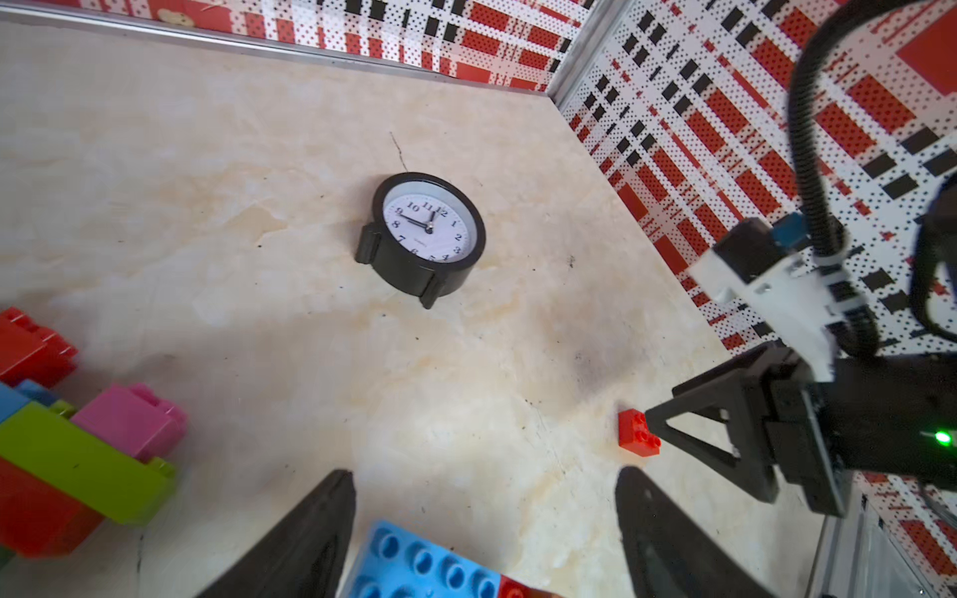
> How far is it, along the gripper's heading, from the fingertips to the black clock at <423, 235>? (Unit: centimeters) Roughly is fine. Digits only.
23
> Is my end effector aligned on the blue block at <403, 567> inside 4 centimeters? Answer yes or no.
No
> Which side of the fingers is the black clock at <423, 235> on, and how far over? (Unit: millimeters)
53 to the left
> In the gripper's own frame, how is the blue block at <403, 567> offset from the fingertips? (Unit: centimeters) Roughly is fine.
3 to the left / 7 down / 2 forward
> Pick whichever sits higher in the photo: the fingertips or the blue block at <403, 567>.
The fingertips
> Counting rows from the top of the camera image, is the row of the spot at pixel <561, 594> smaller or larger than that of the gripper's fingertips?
Larger
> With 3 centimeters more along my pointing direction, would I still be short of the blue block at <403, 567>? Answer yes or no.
No
